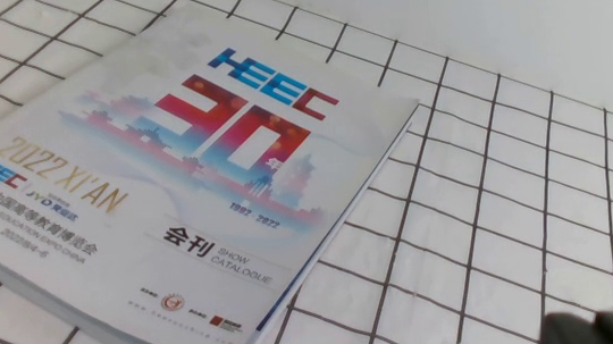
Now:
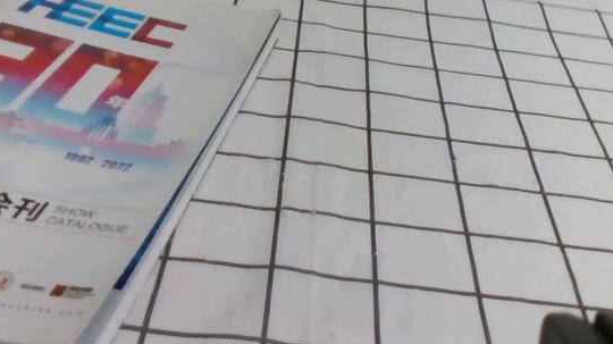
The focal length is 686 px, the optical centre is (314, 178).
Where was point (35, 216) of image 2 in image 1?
[204, 253]
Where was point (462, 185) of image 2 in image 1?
[547, 297]
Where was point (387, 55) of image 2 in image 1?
[505, 155]
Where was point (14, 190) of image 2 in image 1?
[190, 227]
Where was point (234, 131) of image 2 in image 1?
[361, 205]
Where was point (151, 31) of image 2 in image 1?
[309, 101]
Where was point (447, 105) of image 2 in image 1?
[550, 216]
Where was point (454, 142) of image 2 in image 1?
[548, 254]
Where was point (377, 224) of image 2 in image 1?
[466, 316]
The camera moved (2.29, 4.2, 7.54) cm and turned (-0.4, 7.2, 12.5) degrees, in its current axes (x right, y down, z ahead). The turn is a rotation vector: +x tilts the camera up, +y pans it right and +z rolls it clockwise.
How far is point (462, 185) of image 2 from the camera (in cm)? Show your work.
Match in image 1: (547, 297)
Lens distortion: small
Without the rotation = (547, 297) rotated by (0.4, -7.2, -12.5) degrees = (473, 246)
Disparity in y = 246 - 185 = 61 px
Pixels from centre = 246 - 178 = 68 px
Depth = (focal length * move down - pixels from centre * move ahead) / disparity = (686 * 4.2 - 68 * 7.54) / 61 = (2881.2 - 512.72) / 61 = 2368.48 / 61 = 38.8 cm
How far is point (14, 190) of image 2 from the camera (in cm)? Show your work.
Match in image 1: (190, 227)
Lens distortion: small
Without the rotation = (190, 227) rotated by (0.4, -7.2, -12.5) degrees = (113, 260)
Disparity in x = 113 - 14 = 99 px
Pixels from centre = 113 - 314 = -201 px
Depth = (focal length * move right - pixels from centre * move ahead) / disparity = (686 * 2.29 - (-201) * 7.54) / 99 = (1570.94 - (-1515.54)) / 99 = 3086.48 / 99 = 31.2 cm
